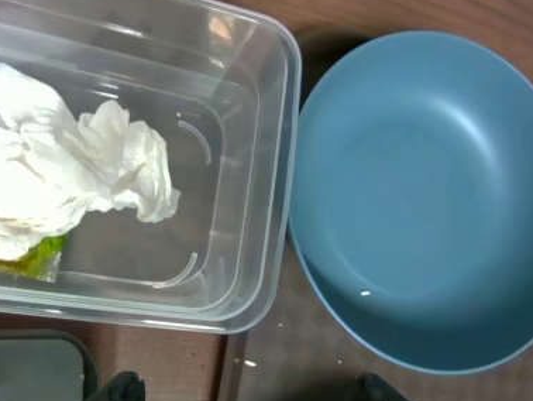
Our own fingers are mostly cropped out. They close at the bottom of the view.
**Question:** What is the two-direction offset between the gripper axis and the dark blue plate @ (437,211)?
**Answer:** Right 133 millimetres, down 52 millimetres.

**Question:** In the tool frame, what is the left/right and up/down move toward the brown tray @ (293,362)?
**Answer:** Right 30 millimetres, down 122 millimetres.

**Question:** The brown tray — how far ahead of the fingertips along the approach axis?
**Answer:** 149 millimetres.

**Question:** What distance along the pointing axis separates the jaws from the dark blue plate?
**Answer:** 222 millimetres.

